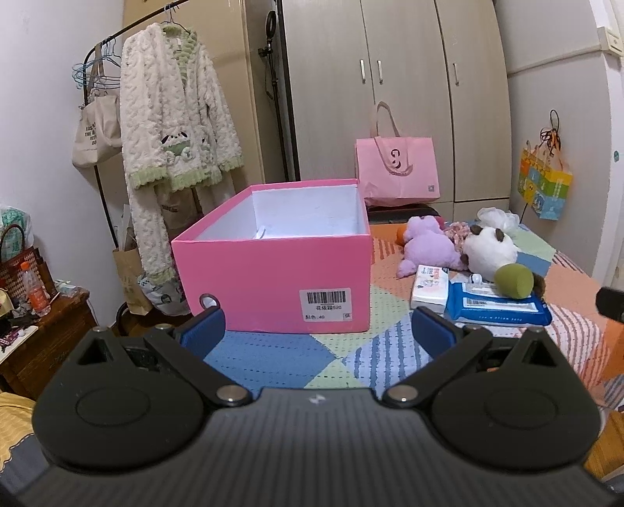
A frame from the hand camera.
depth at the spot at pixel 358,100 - 1.099m.
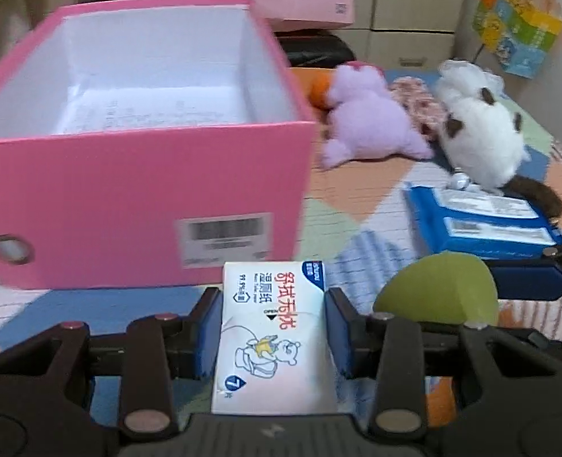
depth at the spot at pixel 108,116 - 0.408m.
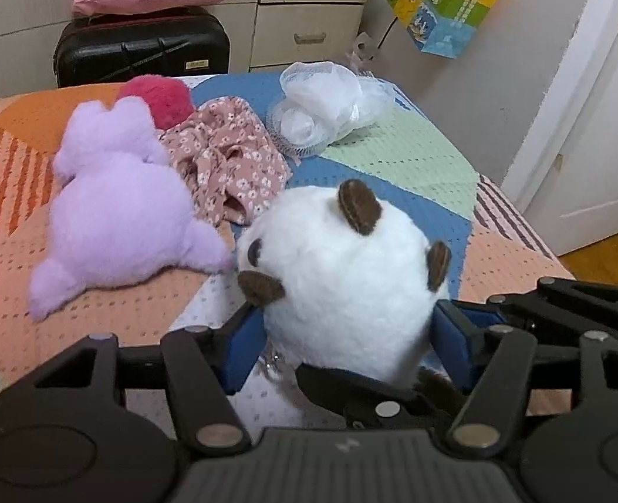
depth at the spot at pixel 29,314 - 0.185m.
